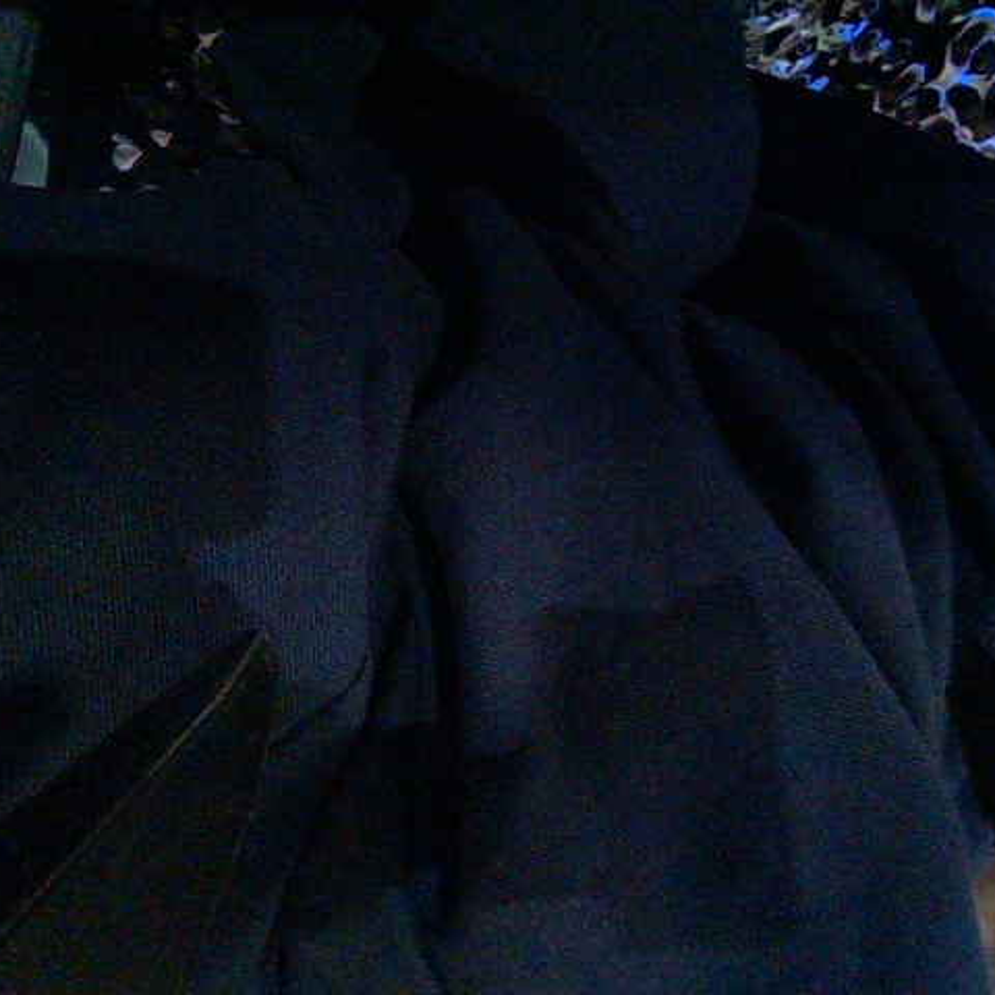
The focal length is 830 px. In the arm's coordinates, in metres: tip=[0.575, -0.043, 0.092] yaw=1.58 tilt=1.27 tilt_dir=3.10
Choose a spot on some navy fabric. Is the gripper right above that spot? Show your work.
Navy fabric: pixel (593, 624)
Going straight down, the gripper lands at: (556, 770)
Offset right in the image ≈ 0.005 m
Offset up in the image ≈ 0.022 m
Image right, in the arm's axes = (cos(yaw), sin(yaw)) = (cos(1.58), sin(1.58)) = (-0.009, 1.000)
Image up, in the arm's axes = (-sin(yaw), cos(yaw)) = (-1.000, -0.009)
Move = offset right · image right + offset up · image up = 0.005 · (-0.009, 1.000) + 0.022 · (-1.000, -0.009) = (-0.022, 0.005) m
Goal = tip + move = (0.575, -0.043) + (-0.022, 0.005) = (0.553, -0.038) m
Length of the move = √((-0.022)² + 0.005²) = 0.023 m
Lined up (within 0.02 m)? 0.023 ≥ 0.02, so no
